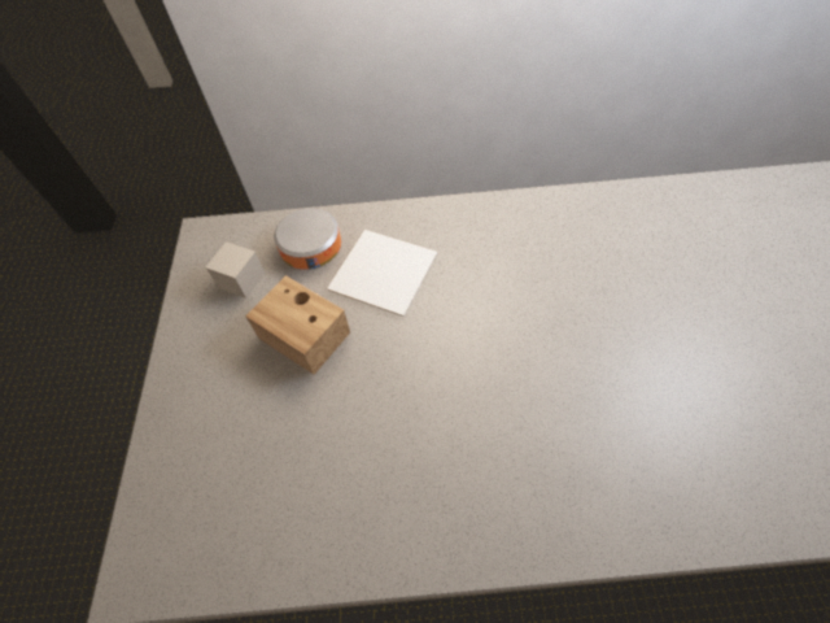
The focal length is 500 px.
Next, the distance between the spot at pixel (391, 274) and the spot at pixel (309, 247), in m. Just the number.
0.11

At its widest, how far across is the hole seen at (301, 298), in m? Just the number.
0.02

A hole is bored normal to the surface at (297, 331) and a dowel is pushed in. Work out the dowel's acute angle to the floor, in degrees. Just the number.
90

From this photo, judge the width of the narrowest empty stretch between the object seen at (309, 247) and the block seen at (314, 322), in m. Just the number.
0.04

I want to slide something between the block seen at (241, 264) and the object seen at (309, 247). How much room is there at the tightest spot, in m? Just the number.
0.03

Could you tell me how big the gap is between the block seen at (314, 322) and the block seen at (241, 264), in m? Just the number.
0.06

